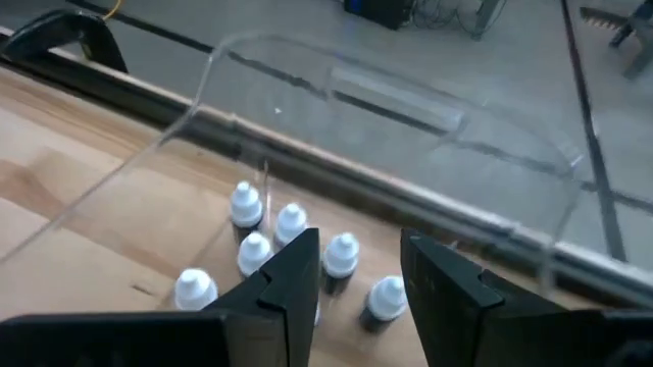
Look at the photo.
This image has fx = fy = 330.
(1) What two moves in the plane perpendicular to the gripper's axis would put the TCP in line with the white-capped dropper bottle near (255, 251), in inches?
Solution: left by 1.9 in / down by 1.3 in
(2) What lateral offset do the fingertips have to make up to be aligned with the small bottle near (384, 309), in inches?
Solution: right by 0.6 in
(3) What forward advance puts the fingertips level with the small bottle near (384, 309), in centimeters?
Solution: approximately 3.4 cm
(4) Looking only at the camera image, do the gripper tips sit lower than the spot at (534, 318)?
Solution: no
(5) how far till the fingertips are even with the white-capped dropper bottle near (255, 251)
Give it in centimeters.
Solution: approximately 4.5 cm
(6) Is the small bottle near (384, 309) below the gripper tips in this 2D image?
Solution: yes
